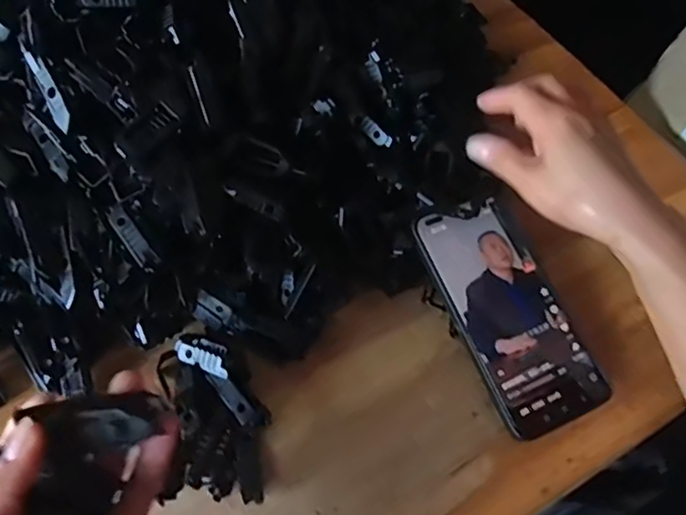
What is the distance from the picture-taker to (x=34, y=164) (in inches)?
14.41

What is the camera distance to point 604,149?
0.341 m

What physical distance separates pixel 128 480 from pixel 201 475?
2.90 inches

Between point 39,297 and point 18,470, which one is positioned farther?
point 39,297

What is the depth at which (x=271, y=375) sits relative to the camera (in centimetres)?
39.2

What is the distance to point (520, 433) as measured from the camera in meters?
0.381

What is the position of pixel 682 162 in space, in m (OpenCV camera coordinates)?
(0.308, -0.088, 0.528)

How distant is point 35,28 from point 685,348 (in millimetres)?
443

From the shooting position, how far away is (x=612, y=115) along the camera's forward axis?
1.808 ft

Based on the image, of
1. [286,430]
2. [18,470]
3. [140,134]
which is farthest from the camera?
[286,430]

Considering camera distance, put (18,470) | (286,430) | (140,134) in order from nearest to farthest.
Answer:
(18,470), (140,134), (286,430)

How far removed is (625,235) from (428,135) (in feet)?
0.536

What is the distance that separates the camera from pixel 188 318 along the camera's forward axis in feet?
1.309

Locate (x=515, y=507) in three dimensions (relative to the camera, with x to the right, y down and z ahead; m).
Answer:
(0.105, 0.151, 0.368)

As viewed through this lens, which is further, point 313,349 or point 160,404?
point 313,349

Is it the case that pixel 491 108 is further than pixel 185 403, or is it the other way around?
pixel 491 108

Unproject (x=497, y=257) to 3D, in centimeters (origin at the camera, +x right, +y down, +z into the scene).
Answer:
(11.1, -0.2, 41.9)

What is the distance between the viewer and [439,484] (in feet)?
1.222

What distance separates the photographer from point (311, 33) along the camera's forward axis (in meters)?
0.421

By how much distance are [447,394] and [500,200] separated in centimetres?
14.8

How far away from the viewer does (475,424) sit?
393 millimetres

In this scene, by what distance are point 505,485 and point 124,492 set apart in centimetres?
22.9
